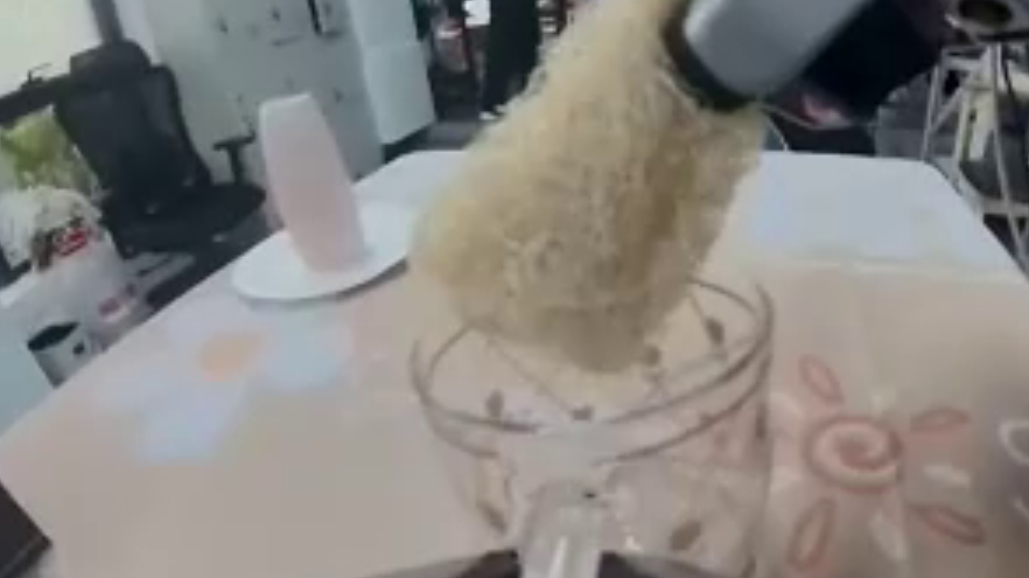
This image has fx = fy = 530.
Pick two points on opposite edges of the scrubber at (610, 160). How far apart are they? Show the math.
Actual size ≈ 4.8 cm
Opposite edges: (516, 99), (719, 230)
Size in pixels = √((719 − 516)² + (230 − 99)²) = 242 px
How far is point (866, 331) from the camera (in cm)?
25.5
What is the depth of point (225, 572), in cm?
16.9
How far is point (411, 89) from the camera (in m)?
2.843
